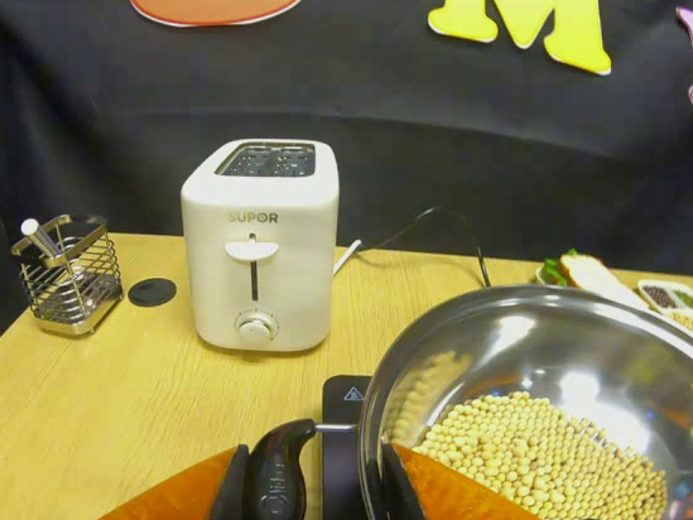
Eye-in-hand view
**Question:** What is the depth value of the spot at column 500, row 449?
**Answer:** Approximately 18.9 centimeters

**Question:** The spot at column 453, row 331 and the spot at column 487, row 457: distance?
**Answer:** Approximately 8.3 centimeters

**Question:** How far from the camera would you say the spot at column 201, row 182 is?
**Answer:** Approximately 28.7 centimeters

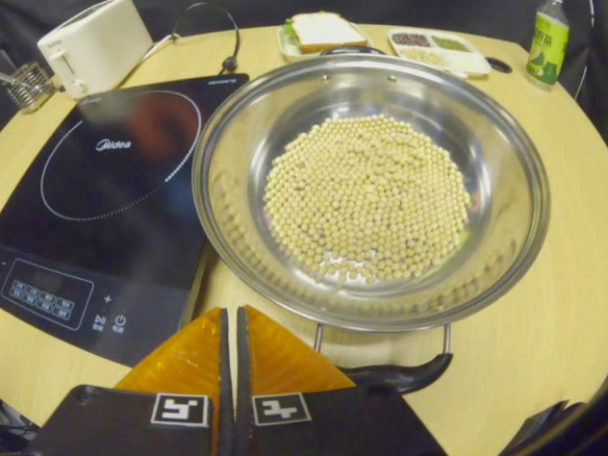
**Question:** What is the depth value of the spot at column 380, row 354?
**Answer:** Approximately 21.6 centimeters

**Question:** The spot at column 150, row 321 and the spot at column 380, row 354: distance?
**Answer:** Approximately 16.9 centimeters

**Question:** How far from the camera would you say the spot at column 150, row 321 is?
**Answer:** Approximately 18.3 centimeters

